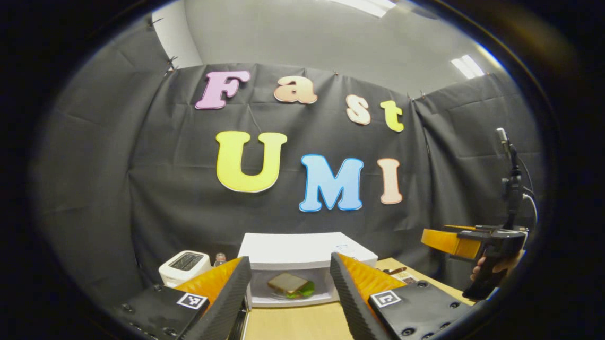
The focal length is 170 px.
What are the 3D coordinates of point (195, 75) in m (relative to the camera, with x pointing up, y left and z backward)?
(0.740, 0.678, -0.786)

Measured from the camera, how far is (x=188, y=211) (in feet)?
2.065

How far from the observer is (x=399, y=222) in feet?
2.919

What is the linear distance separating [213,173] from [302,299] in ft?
2.368

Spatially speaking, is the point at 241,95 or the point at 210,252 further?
the point at 241,95

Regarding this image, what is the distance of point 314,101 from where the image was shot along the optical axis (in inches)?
37.56

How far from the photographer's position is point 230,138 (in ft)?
2.532

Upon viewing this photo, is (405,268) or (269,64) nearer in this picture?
(405,268)

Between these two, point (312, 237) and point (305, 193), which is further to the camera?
point (305, 193)

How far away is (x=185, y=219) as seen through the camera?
0.616m

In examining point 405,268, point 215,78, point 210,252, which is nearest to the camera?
point 405,268

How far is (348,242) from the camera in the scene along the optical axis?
0.552 metres

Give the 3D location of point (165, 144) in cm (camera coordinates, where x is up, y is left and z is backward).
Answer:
(16.6, 68.8, -65.1)

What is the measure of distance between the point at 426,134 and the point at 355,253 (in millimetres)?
1165

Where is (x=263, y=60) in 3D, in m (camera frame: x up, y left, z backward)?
(1.634, 0.460, -1.736)

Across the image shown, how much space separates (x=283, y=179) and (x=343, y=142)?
42.0 cm

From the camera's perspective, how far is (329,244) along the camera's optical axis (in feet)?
1.768

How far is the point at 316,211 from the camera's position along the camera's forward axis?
82.9 centimetres

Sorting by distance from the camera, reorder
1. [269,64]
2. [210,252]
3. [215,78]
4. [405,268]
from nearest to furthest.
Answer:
[405,268] → [210,252] → [215,78] → [269,64]

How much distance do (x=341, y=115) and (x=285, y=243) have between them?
84.5 cm

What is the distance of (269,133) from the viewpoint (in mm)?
836

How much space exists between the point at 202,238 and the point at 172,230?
16.5 cm

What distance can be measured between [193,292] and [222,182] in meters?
0.721
